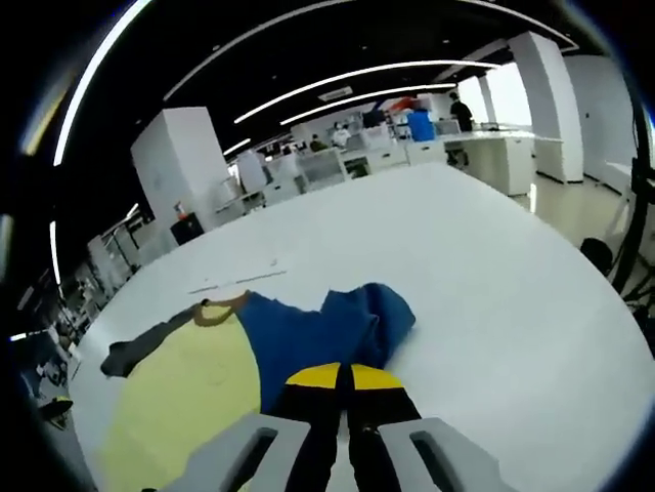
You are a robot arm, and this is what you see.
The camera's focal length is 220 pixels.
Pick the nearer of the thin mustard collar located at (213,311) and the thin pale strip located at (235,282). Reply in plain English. The thin mustard collar is nearer.
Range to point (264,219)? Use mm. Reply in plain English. The camera is 760 mm from point (264,219).
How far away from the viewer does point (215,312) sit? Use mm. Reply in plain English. About 314 mm.
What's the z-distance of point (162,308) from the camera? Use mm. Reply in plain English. Roughly 420 mm.
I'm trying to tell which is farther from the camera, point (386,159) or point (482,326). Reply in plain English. The more distant is point (386,159).
